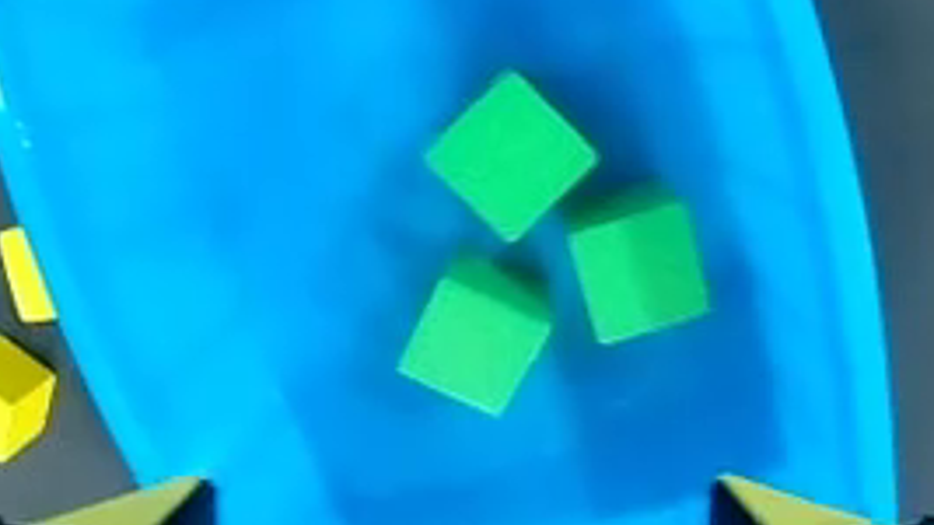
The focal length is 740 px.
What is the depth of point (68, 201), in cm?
15.6
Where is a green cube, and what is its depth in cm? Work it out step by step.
Pixel: (508, 155)
Edge pixels: (465, 111), (554, 201)
Size in the image = √((554 - 465)² + (201 - 111)²) = 127 px
Actual size ≈ 2.9 cm
Depth = focal length · actual size / size in the image = 740 · 2.9 / 127 = 16.9 cm
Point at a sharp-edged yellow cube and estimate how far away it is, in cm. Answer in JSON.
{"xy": [12, 253], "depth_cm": 19.3}
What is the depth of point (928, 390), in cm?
21.3
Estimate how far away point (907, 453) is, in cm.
21.9
